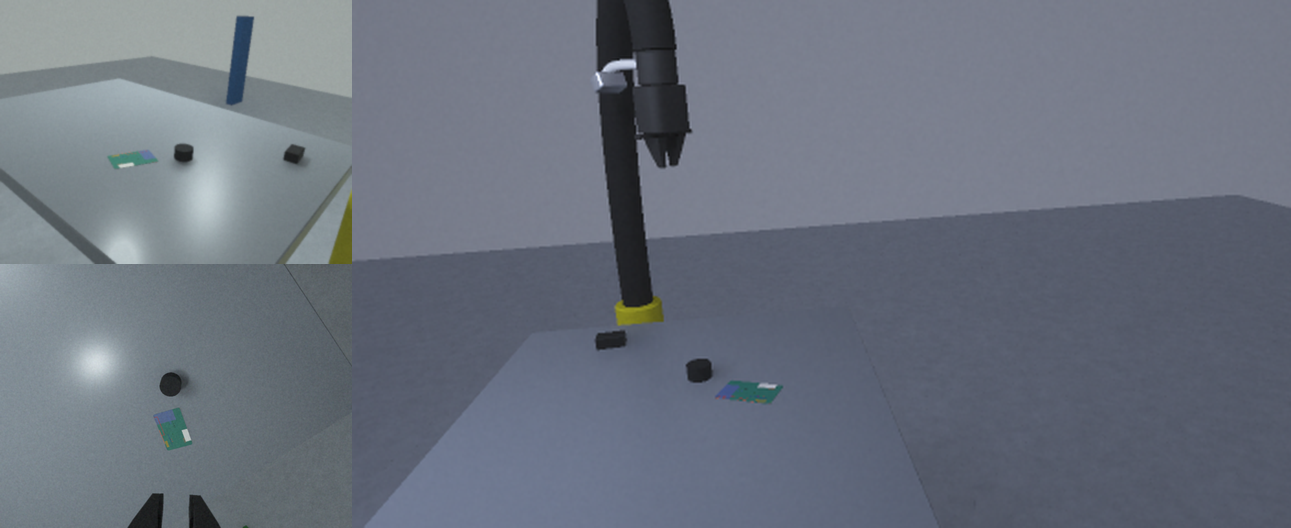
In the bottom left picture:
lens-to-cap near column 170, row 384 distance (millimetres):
429
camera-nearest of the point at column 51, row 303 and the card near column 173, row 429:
point at column 51, row 303
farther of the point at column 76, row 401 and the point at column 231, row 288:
point at column 76, row 401
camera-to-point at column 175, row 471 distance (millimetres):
528
